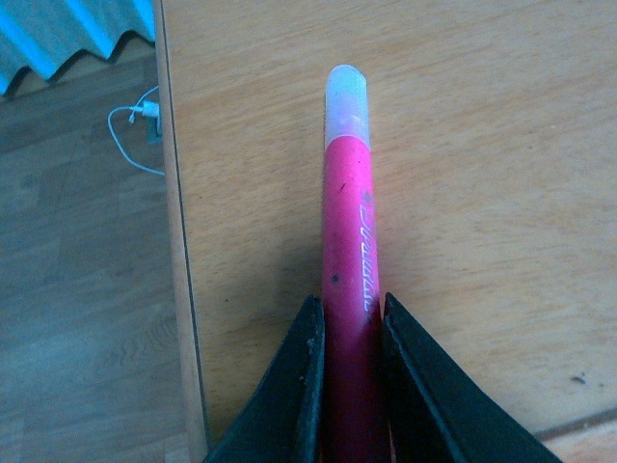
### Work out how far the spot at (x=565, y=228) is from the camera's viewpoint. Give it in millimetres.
116 millimetres

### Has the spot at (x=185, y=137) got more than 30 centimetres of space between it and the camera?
No

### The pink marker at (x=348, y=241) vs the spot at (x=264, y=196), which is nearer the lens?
The pink marker at (x=348, y=241)

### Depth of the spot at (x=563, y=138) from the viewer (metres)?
0.132 metres

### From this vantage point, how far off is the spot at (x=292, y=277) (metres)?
0.124 metres

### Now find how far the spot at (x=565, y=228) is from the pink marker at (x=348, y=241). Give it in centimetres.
7.0 centimetres

